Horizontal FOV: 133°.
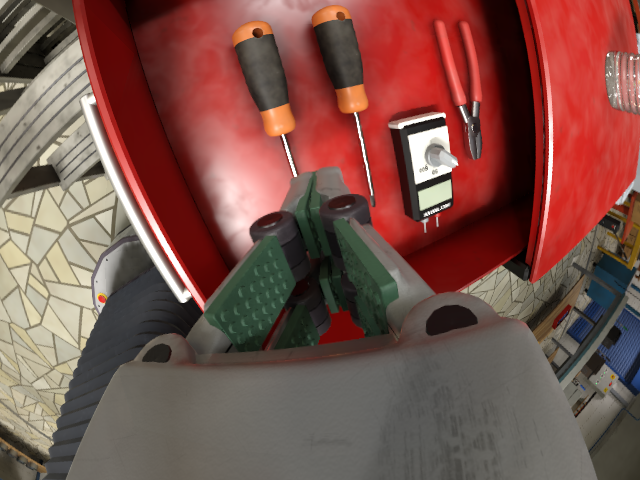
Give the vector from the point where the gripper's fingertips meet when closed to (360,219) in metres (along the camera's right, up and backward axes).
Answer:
(0.008, 0.001, 0.048)

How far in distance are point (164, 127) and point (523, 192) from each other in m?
0.501

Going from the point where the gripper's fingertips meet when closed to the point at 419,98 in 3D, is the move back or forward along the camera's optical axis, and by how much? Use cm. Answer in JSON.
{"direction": "forward", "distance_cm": 12.5}

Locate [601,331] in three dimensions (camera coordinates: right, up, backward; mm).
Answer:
(2848, -926, -1611)

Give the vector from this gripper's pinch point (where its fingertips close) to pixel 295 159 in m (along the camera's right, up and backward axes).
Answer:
(-0.026, 0.070, -0.119)

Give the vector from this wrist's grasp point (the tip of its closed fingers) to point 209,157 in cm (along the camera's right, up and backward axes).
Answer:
(-10.2, 6.9, -9.5)

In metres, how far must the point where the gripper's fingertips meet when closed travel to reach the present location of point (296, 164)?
0.140

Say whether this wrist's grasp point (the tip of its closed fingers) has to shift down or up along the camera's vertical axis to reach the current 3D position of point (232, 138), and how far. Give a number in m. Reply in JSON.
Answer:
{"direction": "up", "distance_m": 0.085}

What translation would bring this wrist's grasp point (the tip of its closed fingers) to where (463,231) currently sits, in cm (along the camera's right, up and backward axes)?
(19.4, 0.7, -21.4)

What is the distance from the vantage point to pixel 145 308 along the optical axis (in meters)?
0.581

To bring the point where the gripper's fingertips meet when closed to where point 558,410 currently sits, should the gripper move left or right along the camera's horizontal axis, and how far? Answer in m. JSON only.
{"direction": "right", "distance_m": 0.023}

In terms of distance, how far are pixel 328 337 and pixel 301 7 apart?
0.317 m

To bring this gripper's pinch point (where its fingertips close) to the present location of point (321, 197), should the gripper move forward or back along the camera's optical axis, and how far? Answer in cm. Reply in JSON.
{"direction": "back", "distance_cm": 2.8}

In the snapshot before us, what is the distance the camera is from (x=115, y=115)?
113 millimetres

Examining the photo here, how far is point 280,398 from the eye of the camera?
32mm

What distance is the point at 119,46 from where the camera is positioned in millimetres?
125

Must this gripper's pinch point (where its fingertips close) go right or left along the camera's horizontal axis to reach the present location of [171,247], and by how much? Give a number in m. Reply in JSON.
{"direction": "left", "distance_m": 0.095}

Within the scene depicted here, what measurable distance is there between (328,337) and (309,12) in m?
0.312

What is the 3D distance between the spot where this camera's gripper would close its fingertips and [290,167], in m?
0.128

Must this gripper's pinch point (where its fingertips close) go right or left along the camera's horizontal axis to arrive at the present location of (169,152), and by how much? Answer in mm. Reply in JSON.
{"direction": "left", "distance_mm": 132}
